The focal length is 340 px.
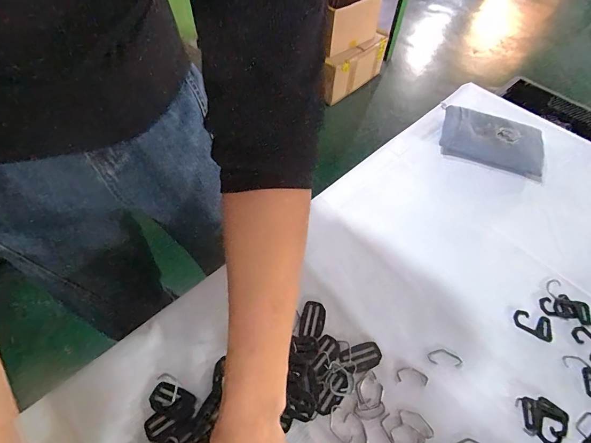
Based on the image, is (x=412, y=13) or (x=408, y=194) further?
(x=412, y=13)

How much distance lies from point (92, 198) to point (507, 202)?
22.99 inches

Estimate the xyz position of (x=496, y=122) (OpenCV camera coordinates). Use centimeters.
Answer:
(33.9, -16.7, 57.5)

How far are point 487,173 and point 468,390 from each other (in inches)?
13.61

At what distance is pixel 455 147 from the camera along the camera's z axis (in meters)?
0.575

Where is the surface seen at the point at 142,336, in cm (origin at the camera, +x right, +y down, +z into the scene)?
(-17.1, 12.8, 38.8)

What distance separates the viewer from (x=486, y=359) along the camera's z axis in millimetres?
390

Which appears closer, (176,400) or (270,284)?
(270,284)

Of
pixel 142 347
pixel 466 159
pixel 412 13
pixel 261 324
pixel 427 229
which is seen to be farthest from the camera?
pixel 412 13

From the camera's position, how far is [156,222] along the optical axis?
50.3cm

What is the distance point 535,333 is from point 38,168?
1.897 ft

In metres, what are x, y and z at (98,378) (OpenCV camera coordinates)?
(-0.205, 0.163, 0.361)

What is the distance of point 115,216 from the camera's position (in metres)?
0.463

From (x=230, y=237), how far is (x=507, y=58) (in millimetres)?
2268

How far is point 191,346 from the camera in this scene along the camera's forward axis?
14.97 inches

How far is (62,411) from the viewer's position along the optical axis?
13.42 inches

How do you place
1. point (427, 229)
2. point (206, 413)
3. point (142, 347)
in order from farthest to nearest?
point (427, 229) > point (142, 347) > point (206, 413)

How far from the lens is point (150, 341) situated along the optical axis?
0.384m

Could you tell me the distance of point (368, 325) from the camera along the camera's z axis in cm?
40.3

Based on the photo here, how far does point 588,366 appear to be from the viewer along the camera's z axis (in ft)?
1.253

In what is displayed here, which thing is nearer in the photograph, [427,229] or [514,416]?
[514,416]

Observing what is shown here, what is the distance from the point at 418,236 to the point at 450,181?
0.128 m

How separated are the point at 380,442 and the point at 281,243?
233 millimetres
